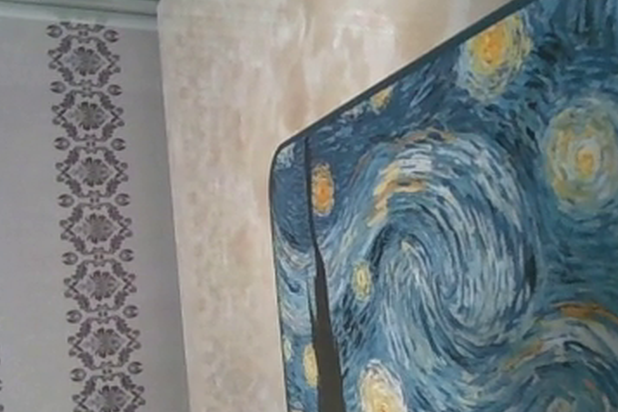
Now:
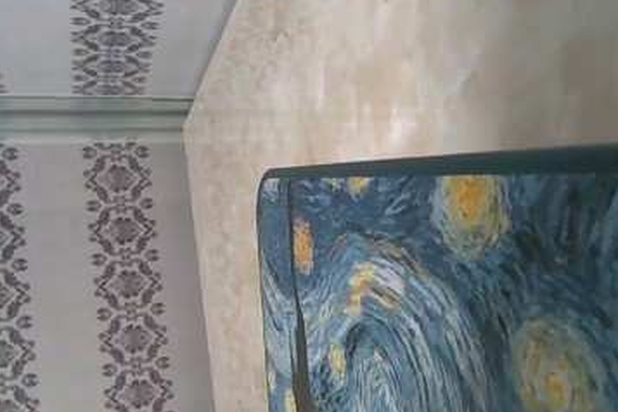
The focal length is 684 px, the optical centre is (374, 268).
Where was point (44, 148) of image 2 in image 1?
[5, 20]
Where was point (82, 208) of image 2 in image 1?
[45, 88]
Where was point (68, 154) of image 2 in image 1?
[31, 30]
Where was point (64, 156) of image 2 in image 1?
[28, 32]
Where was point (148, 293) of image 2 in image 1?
[112, 182]
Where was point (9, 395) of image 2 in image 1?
out of view
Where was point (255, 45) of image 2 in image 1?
out of view
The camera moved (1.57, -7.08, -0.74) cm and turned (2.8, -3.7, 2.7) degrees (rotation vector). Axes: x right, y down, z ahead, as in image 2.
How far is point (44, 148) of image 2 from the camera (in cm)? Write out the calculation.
In image 1: (5, 20)
Lens distortion: small
With the camera's turn undone = (5, 20) rotated by (-2.8, 3.7, -2.7) degrees = (55, 80)
Disparity in y = 80 - 148 = -68 px
Pixels from centre = 80 - 268 = -188 px
Depth = (focal length · move down - pixels from centre · move ahead) / disparity = (684 · (-7.08) - (-188) · (-0.74)) / (-68) = (-4842.72 - 139.12) / (-68) = -4981.84 / (-68) = 73.3 cm
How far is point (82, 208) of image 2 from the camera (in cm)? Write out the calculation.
In image 1: (45, 88)
Lens distortion: small
With the camera's turn undone = (45, 88) rotated by (-2.8, 3.7, -2.7) degrees = (94, 142)
Disparity in y = 142 - 208 = -66 px
Pixels from centre = 142 - 268 = -126 px
Depth = (focal length · move down - pixels from centre · move ahead) / disparity = (684 · (-7.08) - (-126) · (-0.74)) / (-66) = (-4842.72 - 93.24) / (-66) = -4935.96 / (-66) = 74.8 cm
